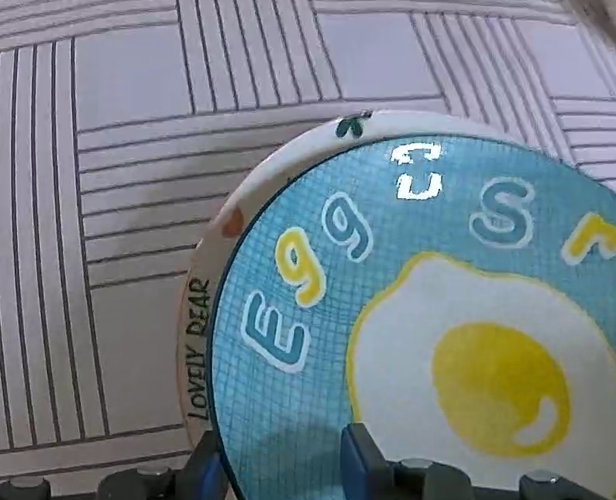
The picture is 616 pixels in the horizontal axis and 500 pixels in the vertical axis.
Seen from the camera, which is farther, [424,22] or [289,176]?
[424,22]

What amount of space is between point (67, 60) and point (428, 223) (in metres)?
0.202

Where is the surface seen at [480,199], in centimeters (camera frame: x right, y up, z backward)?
(6.4, 2.0, -21.1)

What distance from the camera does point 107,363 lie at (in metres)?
0.223

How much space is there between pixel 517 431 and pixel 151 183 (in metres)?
0.186

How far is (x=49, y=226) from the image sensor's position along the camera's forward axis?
0.240 meters

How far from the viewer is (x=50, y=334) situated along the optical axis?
0.223 m

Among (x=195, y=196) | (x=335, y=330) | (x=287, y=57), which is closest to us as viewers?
(x=335, y=330)

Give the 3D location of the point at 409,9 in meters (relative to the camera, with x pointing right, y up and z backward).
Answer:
(0.063, 0.149, -0.334)

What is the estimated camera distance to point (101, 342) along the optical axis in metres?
0.226

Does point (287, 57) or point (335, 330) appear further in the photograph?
point (287, 57)

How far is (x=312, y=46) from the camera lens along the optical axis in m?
0.307

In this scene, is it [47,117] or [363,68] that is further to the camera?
[363,68]

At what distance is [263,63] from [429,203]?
13.7 cm

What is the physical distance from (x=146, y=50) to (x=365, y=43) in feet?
0.393

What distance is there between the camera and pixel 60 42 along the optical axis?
279 millimetres

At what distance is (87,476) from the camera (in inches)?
8.04

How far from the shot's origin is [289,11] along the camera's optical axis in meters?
0.315

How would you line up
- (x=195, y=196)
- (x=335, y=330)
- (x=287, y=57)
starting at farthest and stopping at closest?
(x=287, y=57) > (x=195, y=196) > (x=335, y=330)

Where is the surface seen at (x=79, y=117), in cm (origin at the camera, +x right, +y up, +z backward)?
(-11.0, 6.7, -26.4)

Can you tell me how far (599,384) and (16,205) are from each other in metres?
0.257

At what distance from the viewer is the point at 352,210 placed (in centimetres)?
19.5

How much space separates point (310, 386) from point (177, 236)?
0.107 meters
